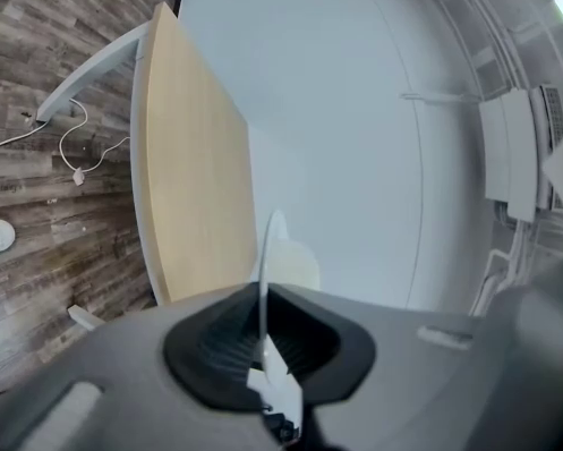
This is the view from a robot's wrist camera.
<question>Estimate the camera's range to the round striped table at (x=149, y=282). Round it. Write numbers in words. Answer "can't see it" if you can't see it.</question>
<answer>can't see it</answer>
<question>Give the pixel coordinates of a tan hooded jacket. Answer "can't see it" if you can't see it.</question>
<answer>can't see it</answer>
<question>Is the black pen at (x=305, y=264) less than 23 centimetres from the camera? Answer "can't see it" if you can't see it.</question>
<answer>can't see it</answer>
